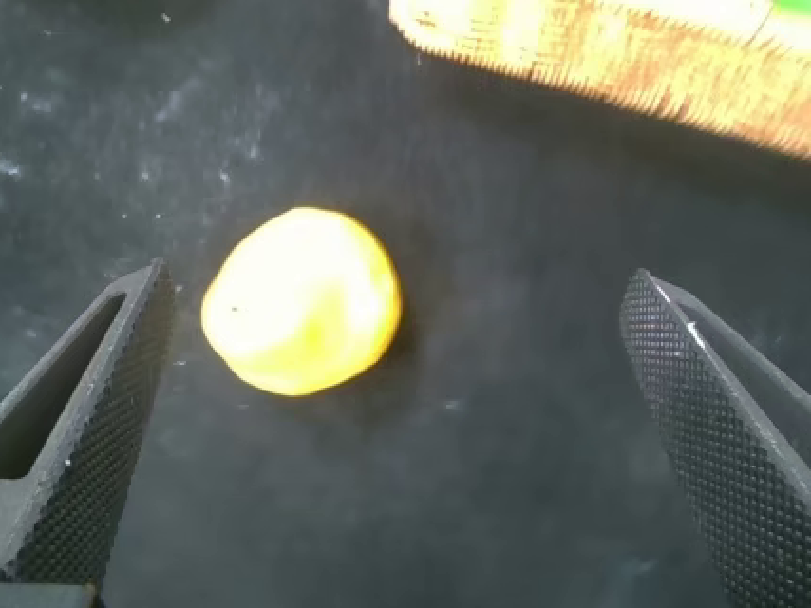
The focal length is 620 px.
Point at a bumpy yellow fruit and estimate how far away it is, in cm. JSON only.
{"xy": [302, 301], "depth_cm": 19.9}
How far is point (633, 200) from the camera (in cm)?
25.2
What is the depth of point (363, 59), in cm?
27.4
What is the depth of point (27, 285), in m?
0.284
